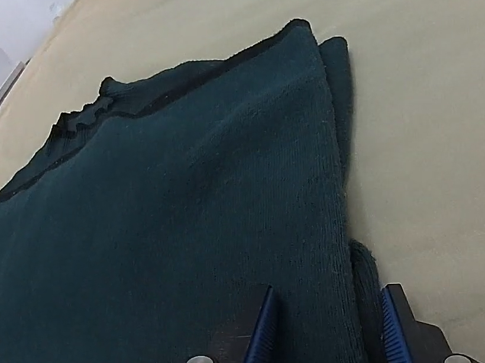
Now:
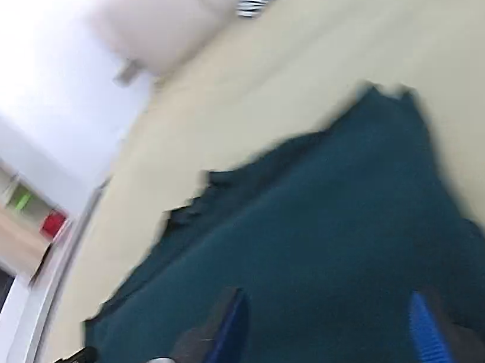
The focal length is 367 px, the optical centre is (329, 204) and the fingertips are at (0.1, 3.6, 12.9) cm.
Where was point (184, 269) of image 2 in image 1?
[57, 186]
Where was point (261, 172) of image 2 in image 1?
[153, 93]
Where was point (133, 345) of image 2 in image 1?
[1, 263]
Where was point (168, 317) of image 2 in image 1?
[35, 240]
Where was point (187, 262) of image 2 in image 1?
[60, 179]
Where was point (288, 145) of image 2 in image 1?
[189, 69]
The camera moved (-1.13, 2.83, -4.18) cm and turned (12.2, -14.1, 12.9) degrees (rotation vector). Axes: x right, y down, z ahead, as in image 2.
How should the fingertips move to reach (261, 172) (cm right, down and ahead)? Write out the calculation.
Match in image 1: (153, 93)
Lens distortion: too large to triangulate
Estimated depth ≈ 32.8 cm
Right of the camera = (x - centre x) * depth / focal length = (261 - 329) * 32.8 / 367 = -6.1 cm
Down from the camera = (y - centre y) * depth / focal length = (172 - 204) * 32.8 / 367 = -2.9 cm
From the fingertips = (right, down, depth) - fingertips = (-6.1, -2.9, 32.8) - (0.1, 3.6, 12.9) = (-6.2, -6.5, 19.9) cm
If I closed now, would that point be between the fingertips? no
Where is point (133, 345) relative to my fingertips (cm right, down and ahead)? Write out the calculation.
Match in image 1: (1, 263)
Lens distortion: too large to triangulate
Estimated depth ≈ 29.3 cm
Right of the camera ≈ -18.6 cm
Down from the camera ≈ 13.5 cm
From the fingertips = (right, down, depth) - fingertips = (-18.6, 13.5, 29.3) - (0.1, 3.6, 12.9) = (-18.7, 9.9, 16.4) cm
If I closed now, would that point be between the fingertips? no
